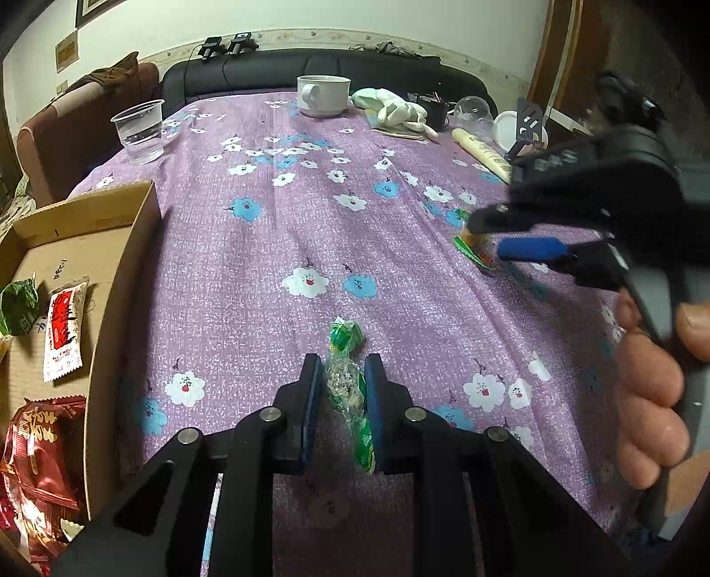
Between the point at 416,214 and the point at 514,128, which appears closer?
the point at 416,214

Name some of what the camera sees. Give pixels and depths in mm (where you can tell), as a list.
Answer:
- white mug [323, 96]: 336 mm
- black sofa [320, 71]: 1005 mm
- open brown cardboard box [111, 249]: 158 mm
- clear plastic cup [140, 131]
- red-and-white sachet [62, 329]
- table [266, 249]: 174 mm

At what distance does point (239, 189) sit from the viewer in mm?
214

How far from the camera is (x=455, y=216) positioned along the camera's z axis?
22.5 centimetres

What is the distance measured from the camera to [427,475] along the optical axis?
0.179 feet

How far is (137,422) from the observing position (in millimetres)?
94

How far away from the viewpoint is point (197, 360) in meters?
0.12

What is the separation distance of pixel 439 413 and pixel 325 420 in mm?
56

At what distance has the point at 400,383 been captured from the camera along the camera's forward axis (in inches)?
5.07

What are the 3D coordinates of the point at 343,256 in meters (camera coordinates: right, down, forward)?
(0.001, -0.022, 0.177)

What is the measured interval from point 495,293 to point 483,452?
139 millimetres

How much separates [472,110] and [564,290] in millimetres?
385

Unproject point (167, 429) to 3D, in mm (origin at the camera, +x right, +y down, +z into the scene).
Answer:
(-81, 65, 97)

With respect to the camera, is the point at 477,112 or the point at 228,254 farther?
the point at 477,112

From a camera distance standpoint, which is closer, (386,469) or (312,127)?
(386,469)

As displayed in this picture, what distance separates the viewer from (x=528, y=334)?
0.504ft

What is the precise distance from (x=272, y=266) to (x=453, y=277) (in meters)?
0.12

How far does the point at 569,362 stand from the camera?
141 millimetres
